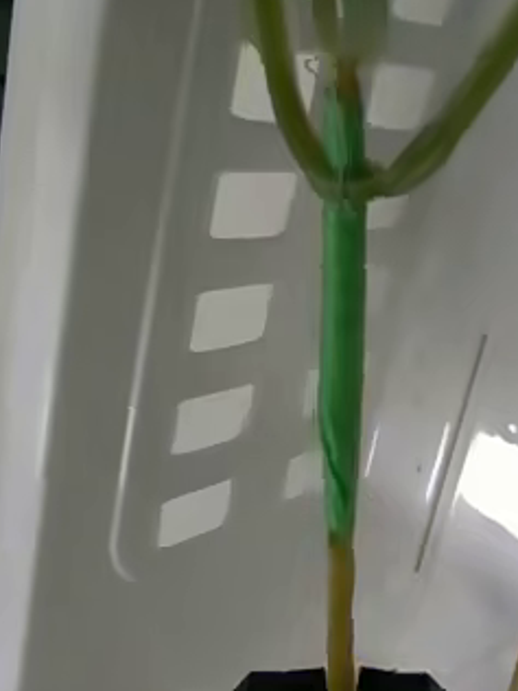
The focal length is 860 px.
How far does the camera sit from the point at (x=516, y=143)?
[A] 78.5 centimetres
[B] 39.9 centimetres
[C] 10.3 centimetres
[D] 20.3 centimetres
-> [D]
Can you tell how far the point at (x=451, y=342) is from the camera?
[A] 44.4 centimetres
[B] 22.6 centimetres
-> [B]
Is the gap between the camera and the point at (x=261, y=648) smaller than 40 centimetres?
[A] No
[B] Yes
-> [B]
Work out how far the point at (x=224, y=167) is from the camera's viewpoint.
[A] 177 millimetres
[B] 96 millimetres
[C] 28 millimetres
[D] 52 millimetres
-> [A]
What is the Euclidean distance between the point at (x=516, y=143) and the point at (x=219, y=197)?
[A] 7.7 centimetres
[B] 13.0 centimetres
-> [A]
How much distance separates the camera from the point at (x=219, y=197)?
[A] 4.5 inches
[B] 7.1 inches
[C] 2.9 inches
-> [B]
